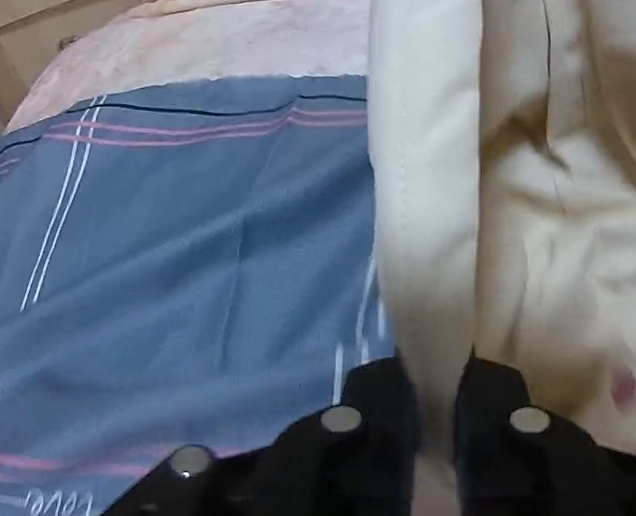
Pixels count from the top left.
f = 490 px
Looking at point (136,324) and point (92,152), what sits nearer the lens is point (136,324).
Point (235,155) has a depth from the camera of 0.39 metres.
From where the picture was taken, point (110,427) is about 0.30 metres away.
Of the two, point (340,492) and point (87,337), the farther is point (87,337).
From where the picture was taken, point (221,144) is about 0.40 metres away.
